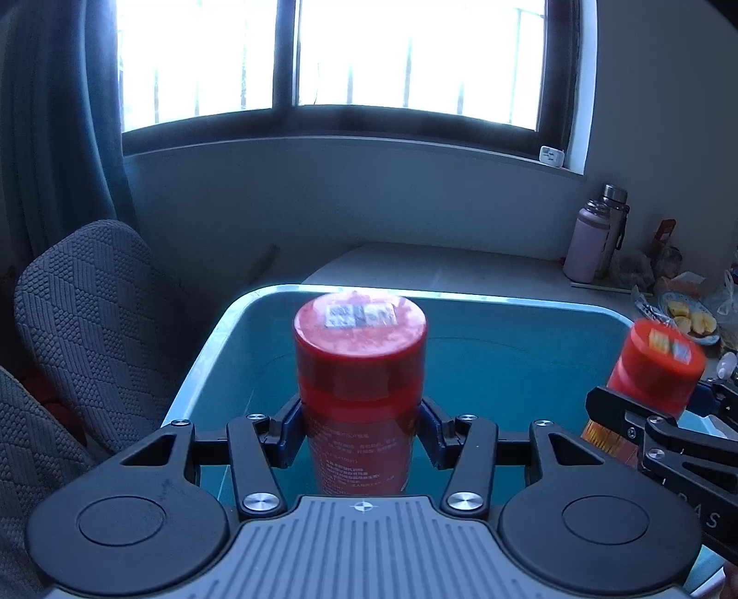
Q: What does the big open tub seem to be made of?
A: Plastic
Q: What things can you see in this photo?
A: Red-lidded containers, blue tub, grippers, flasks, chairs, curtain, window, plate of food
Q: Which is nearest the camera out of the teal bin located at <222, 340> and the red canister located at <359, 391>?
A: The red canister.
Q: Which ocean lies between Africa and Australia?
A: The Indian Ocean lies between Africa and Australia.
Q: How far off is the pale desk located at <437, 267> from whoever took this picture?
A: About 28.0 in.
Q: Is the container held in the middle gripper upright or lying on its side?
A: Upright
